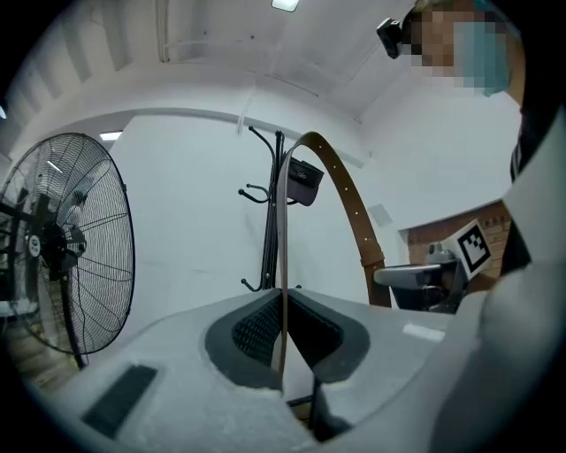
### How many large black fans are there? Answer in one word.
One

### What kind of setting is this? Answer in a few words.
Indoor room with white walls

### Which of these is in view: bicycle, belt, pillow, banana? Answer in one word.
Belt

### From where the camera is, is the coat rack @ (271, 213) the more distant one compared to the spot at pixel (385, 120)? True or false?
false

